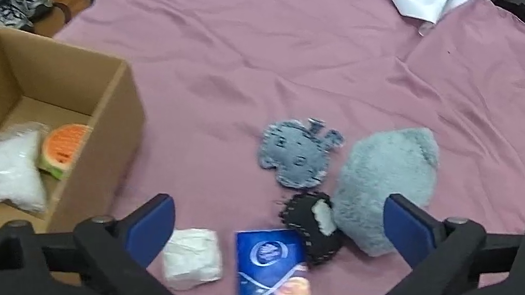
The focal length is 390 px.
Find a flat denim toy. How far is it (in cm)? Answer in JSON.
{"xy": [296, 150], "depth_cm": 32.6}
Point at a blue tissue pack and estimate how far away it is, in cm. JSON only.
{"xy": [270, 264], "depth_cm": 26.0}
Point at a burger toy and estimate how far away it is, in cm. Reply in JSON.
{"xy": [64, 148], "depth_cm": 27.8}
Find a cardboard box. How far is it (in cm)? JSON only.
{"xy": [110, 124], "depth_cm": 25.7}
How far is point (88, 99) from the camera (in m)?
0.314
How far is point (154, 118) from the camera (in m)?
0.350
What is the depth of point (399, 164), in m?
0.262
